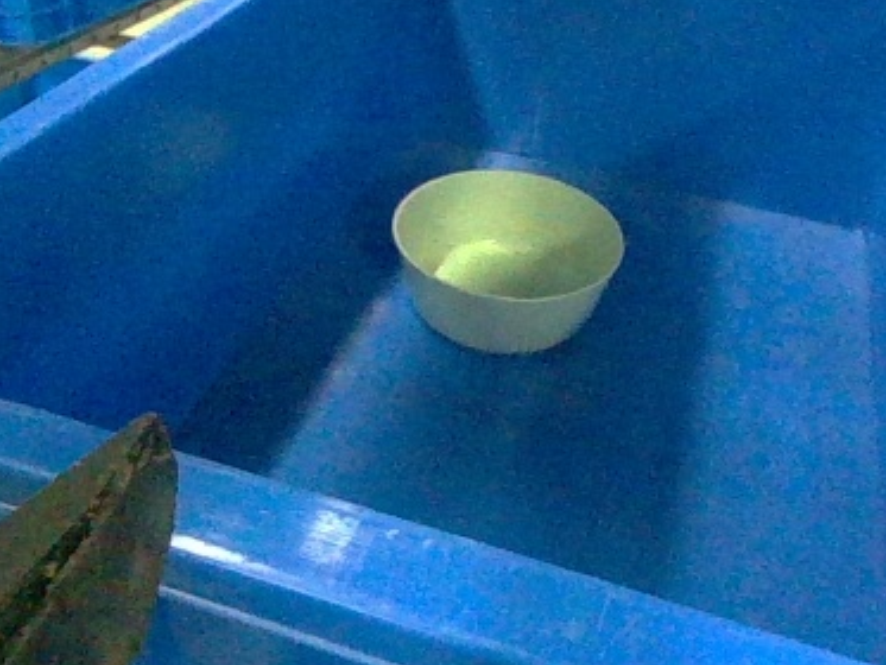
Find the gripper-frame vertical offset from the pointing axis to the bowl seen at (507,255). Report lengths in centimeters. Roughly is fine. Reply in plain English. The gripper's vertical error to the bowl seen at (507,255), expressed in its own frame, is 21 cm down.
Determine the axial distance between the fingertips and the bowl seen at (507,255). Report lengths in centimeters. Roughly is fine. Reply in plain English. Along where the gripper points, the separation between its tips and the bowl seen at (507,255) is 39 cm.
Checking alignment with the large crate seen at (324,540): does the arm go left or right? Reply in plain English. From the hand's current position, the large crate seen at (324,540) is to the left.
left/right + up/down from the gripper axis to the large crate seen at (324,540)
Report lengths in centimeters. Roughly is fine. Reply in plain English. The alignment correction needed for the large crate seen at (324,540) in the gripper's own frame is 4 cm left and 7 cm down.
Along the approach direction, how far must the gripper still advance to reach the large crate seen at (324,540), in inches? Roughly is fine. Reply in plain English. Along the tool axis, the large crate seen at (324,540) sits beyond the tool tip by 2 in.
